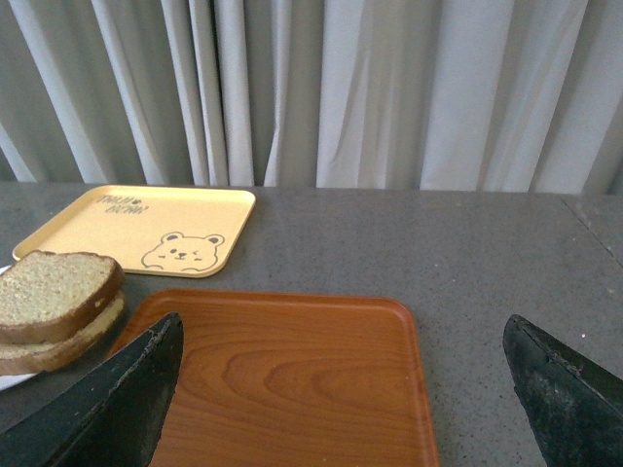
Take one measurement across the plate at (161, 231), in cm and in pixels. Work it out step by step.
Real size ≈ 30.3 cm
Opposite edges: (44, 225), (239, 235)
Apparent size = √((239 - 44)² + (235 - 225)²) = 195 px
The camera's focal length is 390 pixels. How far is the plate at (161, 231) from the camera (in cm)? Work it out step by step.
Depth = focal length · real size / apparent size = 390 · 30.3 / 195 = 60.6 cm
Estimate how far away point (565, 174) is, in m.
0.640
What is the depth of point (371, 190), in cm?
69.8
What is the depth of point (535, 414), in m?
0.086
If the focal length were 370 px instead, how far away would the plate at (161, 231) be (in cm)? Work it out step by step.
Depth = focal length · real size / apparent size = 370 · 30.3 / 195 = 57.5 cm
